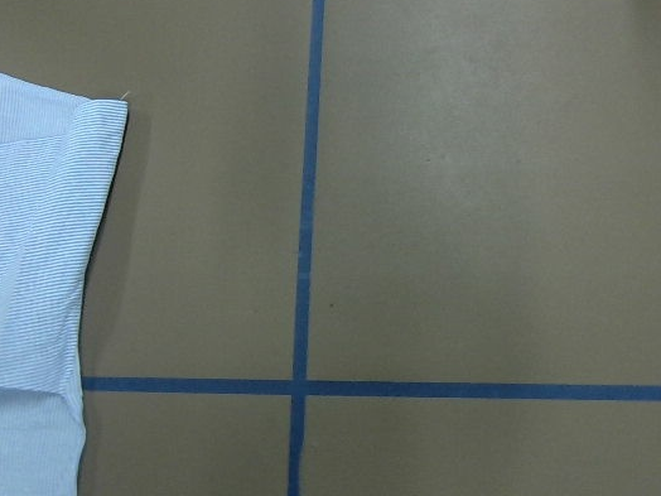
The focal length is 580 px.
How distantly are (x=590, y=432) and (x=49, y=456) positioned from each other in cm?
36.4

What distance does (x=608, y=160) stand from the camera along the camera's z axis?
1.355ft

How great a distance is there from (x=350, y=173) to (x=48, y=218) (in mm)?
221

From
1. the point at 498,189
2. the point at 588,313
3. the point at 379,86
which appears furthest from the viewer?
the point at 379,86

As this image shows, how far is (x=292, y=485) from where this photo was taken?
38.8 cm

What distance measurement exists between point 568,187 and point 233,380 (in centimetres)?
27.4

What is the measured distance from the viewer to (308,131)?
45.0cm

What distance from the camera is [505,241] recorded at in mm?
409

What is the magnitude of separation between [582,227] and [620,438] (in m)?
0.142

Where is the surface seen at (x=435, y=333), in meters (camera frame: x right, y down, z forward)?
(0.073, 0.059, 0.399)

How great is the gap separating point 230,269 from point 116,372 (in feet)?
0.352

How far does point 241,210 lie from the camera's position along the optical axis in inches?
17.38

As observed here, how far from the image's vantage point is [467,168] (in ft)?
1.397

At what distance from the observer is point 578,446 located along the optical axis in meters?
0.369

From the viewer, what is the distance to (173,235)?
44.4cm

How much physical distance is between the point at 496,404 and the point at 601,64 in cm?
26.6

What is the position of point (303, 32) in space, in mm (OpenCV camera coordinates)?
(-22, -175, 473)

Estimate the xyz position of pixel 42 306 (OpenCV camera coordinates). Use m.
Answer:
(-0.201, 0.041, 0.420)

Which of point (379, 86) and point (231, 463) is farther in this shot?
point (379, 86)

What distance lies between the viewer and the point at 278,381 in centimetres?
40.6

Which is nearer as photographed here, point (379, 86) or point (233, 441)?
point (233, 441)

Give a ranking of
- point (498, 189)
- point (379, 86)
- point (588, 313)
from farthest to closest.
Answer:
1. point (379, 86)
2. point (498, 189)
3. point (588, 313)

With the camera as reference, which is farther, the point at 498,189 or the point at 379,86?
the point at 379,86
